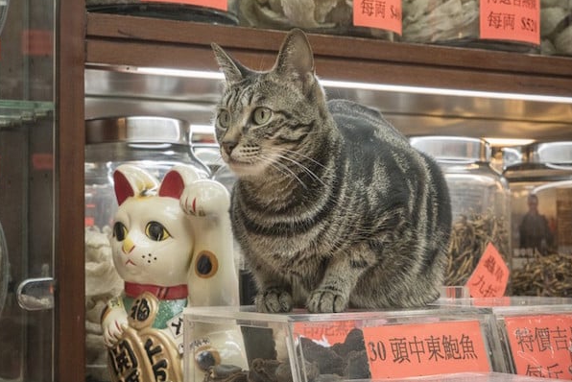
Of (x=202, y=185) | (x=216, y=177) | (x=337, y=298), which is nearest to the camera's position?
(x=337, y=298)

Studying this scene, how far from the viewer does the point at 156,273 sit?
3.91 ft

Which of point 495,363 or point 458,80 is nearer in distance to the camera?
point 495,363

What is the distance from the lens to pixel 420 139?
1566 millimetres

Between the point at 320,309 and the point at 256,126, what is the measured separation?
211 mm

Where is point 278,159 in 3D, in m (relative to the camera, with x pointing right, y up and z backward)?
(-0.01, 0.03, -1.03)

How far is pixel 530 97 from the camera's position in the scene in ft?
4.85

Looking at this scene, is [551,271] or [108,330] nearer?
[108,330]

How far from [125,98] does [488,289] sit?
65 cm

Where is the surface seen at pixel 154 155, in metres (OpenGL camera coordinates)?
(-0.20, 0.05, -1.40)

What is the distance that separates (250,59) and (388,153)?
246 mm

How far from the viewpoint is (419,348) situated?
982mm

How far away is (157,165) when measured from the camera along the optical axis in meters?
1.39

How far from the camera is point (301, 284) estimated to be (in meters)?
1.09

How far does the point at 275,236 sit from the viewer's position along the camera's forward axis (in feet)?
3.46

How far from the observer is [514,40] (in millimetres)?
1451

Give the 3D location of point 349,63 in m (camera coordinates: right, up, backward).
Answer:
(0.09, 0.18, -1.30)

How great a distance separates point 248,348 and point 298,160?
0.70ft

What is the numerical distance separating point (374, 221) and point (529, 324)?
213mm

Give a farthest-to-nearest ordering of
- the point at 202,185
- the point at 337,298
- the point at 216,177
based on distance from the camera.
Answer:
1. the point at 216,177
2. the point at 202,185
3. the point at 337,298

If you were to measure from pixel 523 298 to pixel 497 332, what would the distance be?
0.34 m

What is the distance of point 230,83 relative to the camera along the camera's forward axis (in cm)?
109
